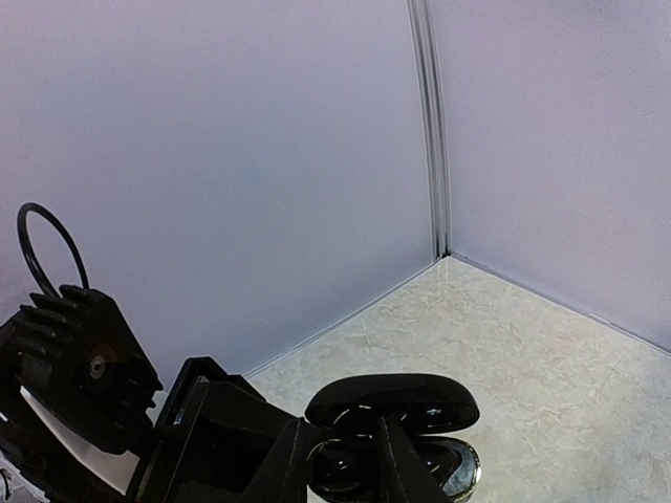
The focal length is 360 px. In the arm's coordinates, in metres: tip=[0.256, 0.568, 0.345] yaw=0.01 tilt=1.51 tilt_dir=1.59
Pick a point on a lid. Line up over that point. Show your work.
Lid: pixel (393, 398)
Going straight down, the gripper lands at: (347, 452)
Gap right in the image ≈ 0.016 m
Gap up in the image ≈ 0.009 m
Image right, in the arm's axes = (cos(yaw), sin(yaw)) = (cos(0.01), sin(0.01)) = (1.000, 0.010)
Image up, in the arm's axes = (-sin(yaw), cos(yaw)) = (-0.010, 1.000)
Move = gap right × image right + gap up × image up = 0.016 × (1.000, 0.010) + 0.009 × (-0.010, 1.000) = (0.016, 0.009) m
New position = tip + move = (0.256, 0.568) + (0.016, 0.009) = (0.272, 0.577) m
Length of the move = √(0.016² + 0.009²) = 0.018 m
Lined up before moving (within 0.02 m)? 0.018 < 0.02, so yes
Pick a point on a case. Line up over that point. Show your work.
Case: pixel (451, 472)
Going straight down, the gripper lands at: (347, 452)
Gap right in the image ≈ 0.029 m
Gap up in the image ≈ -0.013 m
Image right, in the arm's axes = (cos(yaw), sin(yaw)) = (cos(0.01), sin(0.01)) = (1.000, 0.010)
Image up, in the arm's axes = (-sin(yaw), cos(yaw)) = (-0.010, 1.000)
Move = gap right × image right + gap up × image up = 0.029 × (1.000, 0.010) + (-0.013) × (-0.010, 1.000) = (0.029, -0.013) m
New position = tip + move = (0.256, 0.568) + (0.029, -0.013) = (0.285, 0.555) m
Length of the move = √(0.029² + (-0.013)²) = 0.032 m
Lined up before moving (within 0.02 m)? 0.032 ≥ 0.02, so no
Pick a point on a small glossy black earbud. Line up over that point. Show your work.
Small glossy black earbud: pixel (343, 468)
Going straight down, the gripper lands at: (347, 452)
Gap right in the image ≈ -0.002 m
Gap up in the image ≈ -0.005 m
Image right, in the arm's axes = (cos(yaw), sin(yaw)) = (cos(0.01), sin(0.01)) = (1.000, 0.010)
Image up, in the arm's axes = (-sin(yaw), cos(yaw)) = (-0.010, 1.000)
Move = gap right × image right + gap up × image up = -0.002 × (1.000, 0.010) + (-0.005) × (-0.010, 1.000) = (-0.002, -0.005) m
New position = tip + move = (0.256, 0.568) + (-0.002, -0.005) = (0.254, 0.563) m
Length of the move = √((-0.002)² + (-0.005)²) = 0.005 m
Lined up before moving (within 0.02 m)? 0.005 < 0.02, so yes
